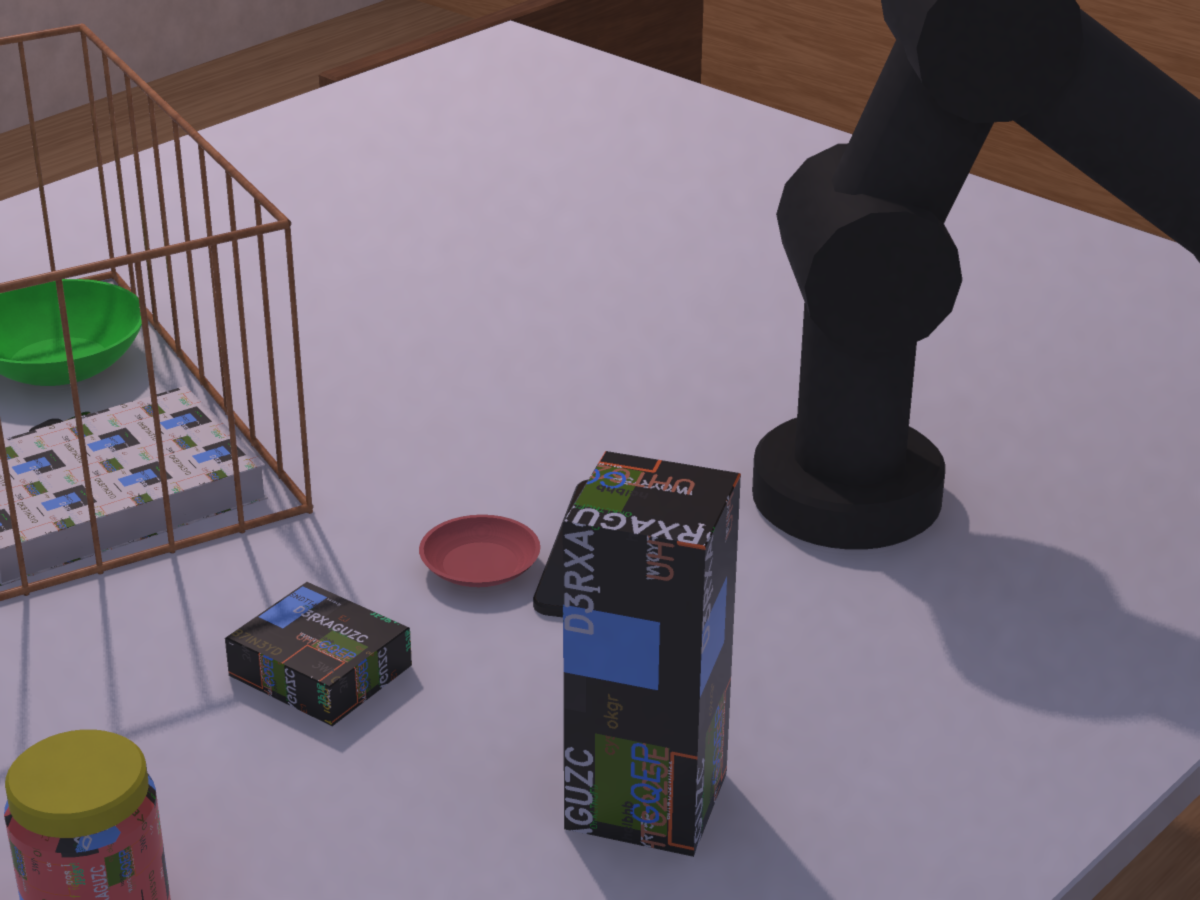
Relative to the camera, the bowl at (x=40, y=332) sits at a depth of 1.59 m.
The estimated depth of the point at (x=941, y=362) from the camera is 1.58 m.
Measured from the camera, the closer of the point at (x=16, y=346) and the jar at (x=85, y=820) is the jar at (x=85, y=820).
The distance between the lens and the box at (x=648, y=649) is 1.05 m.
Along the camera's viewing axis, the point at (x=483, y=549) is 1.35 m out.
The estimated depth of the point at (x=456, y=825) from the camera is 1.13 m.
The point at (x=1130, y=654) has a depth from the camera of 1.26 m.
From the lens, the point at (x=592, y=541) is about 1.02 m away.
